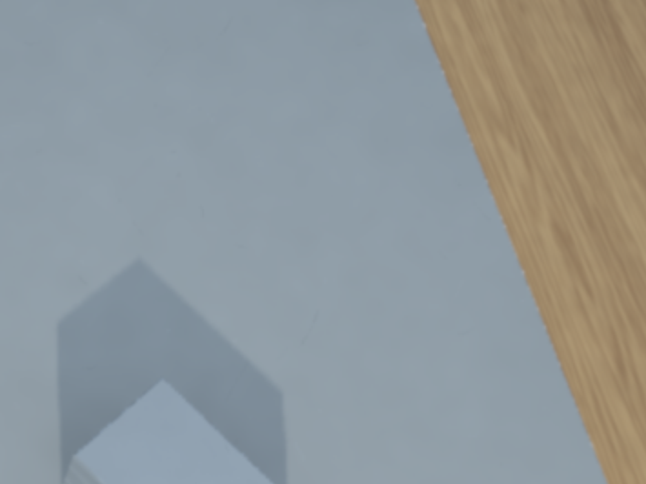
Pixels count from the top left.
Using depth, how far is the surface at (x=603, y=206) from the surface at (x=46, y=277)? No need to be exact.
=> The distance of the surface at (x=603, y=206) from the surface at (x=46, y=277) is about 5 ft.
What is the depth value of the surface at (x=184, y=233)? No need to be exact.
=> Along the camera's viewing axis, the surface at (x=184, y=233) is 2 ft out.
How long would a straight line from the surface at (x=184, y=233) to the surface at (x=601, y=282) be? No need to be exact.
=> The distance separating the surface at (x=184, y=233) and the surface at (x=601, y=282) is roughly 5 ft.
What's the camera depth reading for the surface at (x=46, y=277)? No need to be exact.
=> From where the picture was taken, the surface at (x=46, y=277) is about 2 ft away.
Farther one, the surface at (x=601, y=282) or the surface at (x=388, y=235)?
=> Of the surface at (x=601, y=282) and the surface at (x=388, y=235), the more remote from the camera is the surface at (x=601, y=282).
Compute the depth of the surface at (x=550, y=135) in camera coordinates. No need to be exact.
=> The depth of the surface at (x=550, y=135) is 7 ft.
